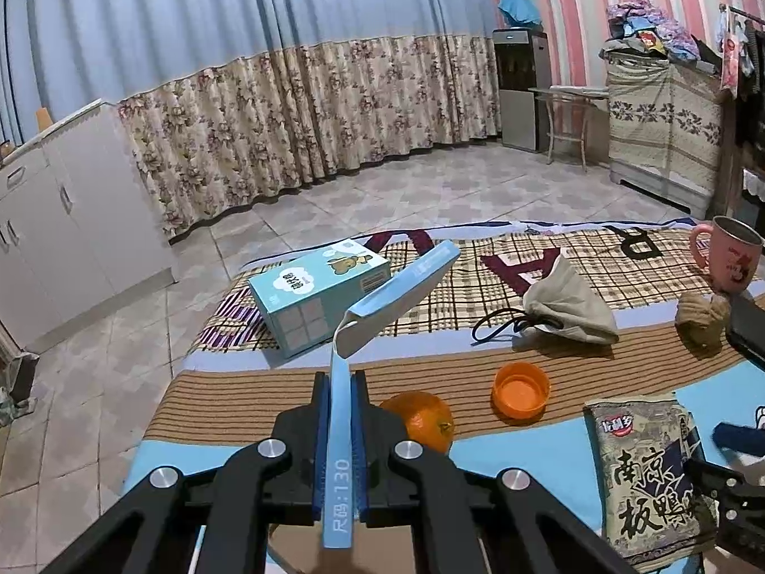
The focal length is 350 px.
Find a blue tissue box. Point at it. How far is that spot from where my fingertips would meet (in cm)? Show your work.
Where the fingertips would meet: at (337, 387), depth ≈ 13.1 cm
Blue tissue box: at (303, 298), depth ≈ 26.0 cm
Ahead = object depth - fingertip depth = 26.0 - 13.1 = 12.9 cm
Right of the fingertips ≈ -2.6 cm
Down from the fingertips ≈ -3.4 cm
Distance = √(ahead² + right² + down²) = √(12.9² + (-2.6)² + (-3.4)²) = 13.6 cm
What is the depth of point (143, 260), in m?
1.413
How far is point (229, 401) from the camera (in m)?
0.244
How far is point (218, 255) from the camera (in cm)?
165.5
